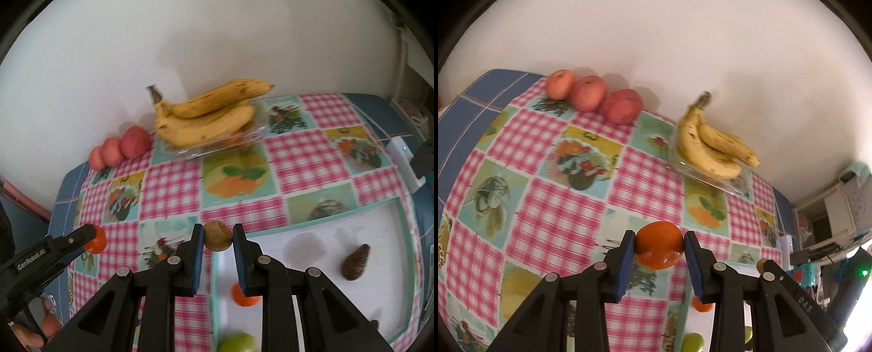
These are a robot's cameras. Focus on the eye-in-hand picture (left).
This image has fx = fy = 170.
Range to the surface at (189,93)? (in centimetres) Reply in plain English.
The surface at (189,93) has a depth from the camera of 33.6 cm.
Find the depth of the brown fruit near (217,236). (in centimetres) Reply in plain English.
The camera is separated from the brown fruit near (217,236) by 11.3 cm.
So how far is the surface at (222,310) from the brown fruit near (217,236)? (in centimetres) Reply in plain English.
Measured in 3D, the distance from the surface at (222,310) to the brown fruit near (217,236) is 13.4 cm.
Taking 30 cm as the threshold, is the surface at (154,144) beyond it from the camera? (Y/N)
Y.
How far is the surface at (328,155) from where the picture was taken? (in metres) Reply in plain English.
From the viewpoint of this photo, the surface at (328,155) is 0.227 m away.
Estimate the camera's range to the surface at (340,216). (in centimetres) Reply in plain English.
From the lens, the surface at (340,216) is about 16.4 cm away.
